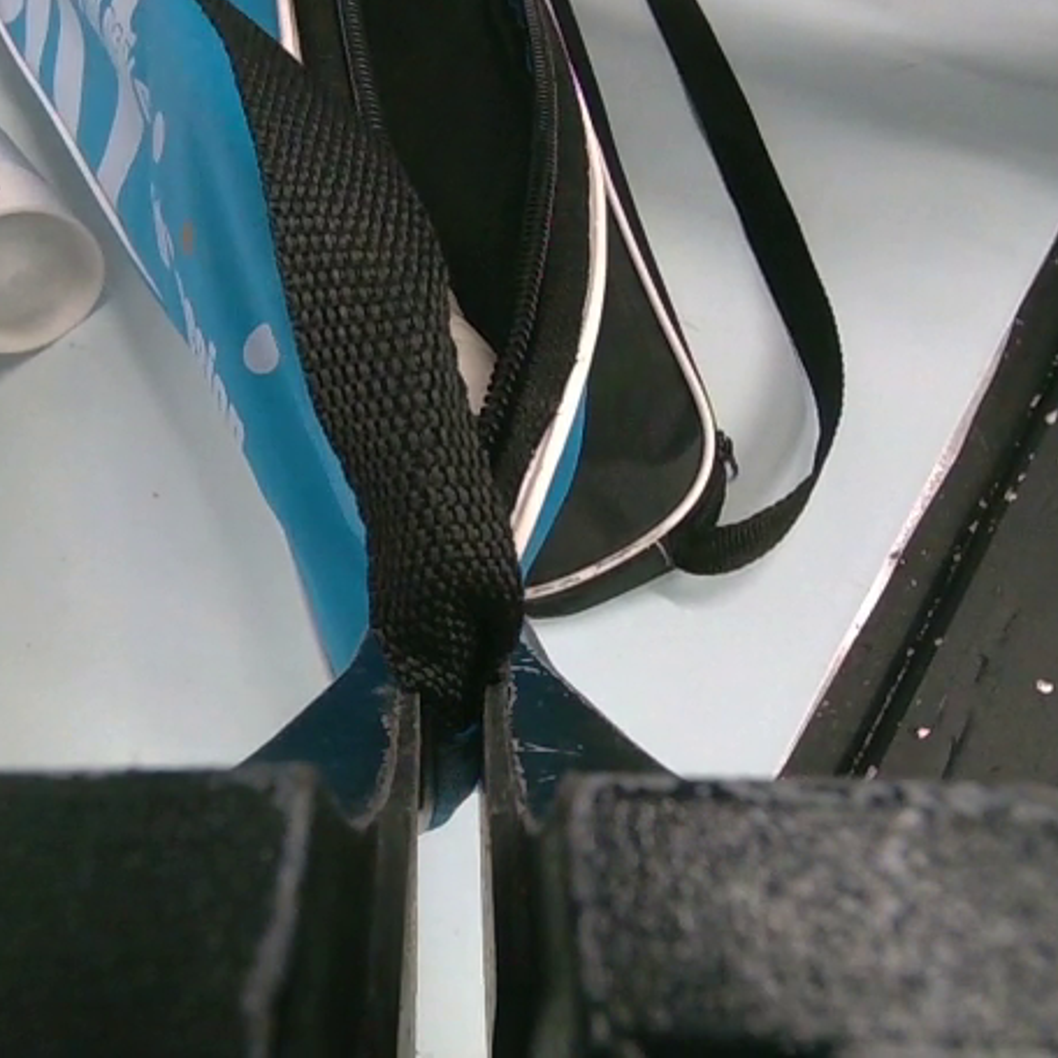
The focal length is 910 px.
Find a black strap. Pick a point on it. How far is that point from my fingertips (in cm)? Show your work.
Where the fingertips would meet: at (458, 616), depth ≈ 14.9 cm
Black strap: at (360, 263), depth ≈ 10.5 cm
Forward = object depth - fingertip depth = 10.5 - 14.9 = -4.4 cm
Right of the fingertips ≈ -1.1 cm
Down from the fingertips ≈ -4.6 cm
Straight-line distance = √(forward² + right² + down²) = √((-4.4)² + (-1.1)² + (-4.6)²) = 6.5 cm
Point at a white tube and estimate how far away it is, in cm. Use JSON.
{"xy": [10, 270], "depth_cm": 34.6}
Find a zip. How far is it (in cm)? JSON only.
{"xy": [516, 351], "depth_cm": 12.8}
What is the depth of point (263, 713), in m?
0.300
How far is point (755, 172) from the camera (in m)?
0.352
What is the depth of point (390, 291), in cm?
10.4
